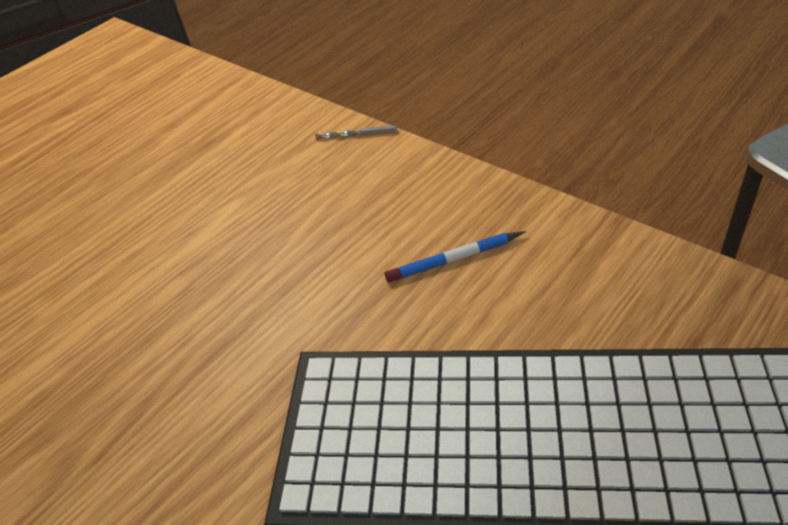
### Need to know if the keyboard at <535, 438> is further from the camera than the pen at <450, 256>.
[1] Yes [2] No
2

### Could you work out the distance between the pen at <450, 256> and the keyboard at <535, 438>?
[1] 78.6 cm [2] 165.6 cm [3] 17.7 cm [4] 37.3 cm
3

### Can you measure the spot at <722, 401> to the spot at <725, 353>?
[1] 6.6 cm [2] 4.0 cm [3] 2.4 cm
2

